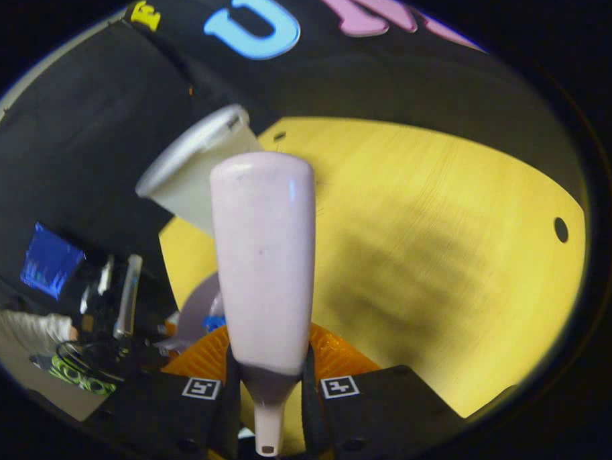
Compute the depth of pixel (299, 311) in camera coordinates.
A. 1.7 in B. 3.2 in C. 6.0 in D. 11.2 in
B. 3.2 in
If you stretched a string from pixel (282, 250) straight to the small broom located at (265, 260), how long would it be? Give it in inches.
0.3 in
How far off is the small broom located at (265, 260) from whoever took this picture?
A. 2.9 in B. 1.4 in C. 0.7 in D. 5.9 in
A. 2.9 in
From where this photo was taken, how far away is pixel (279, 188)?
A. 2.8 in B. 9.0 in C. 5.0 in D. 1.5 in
A. 2.8 in
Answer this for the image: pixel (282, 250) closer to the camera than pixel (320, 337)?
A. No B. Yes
B. Yes
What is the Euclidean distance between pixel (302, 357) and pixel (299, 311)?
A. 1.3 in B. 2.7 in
A. 1.3 in
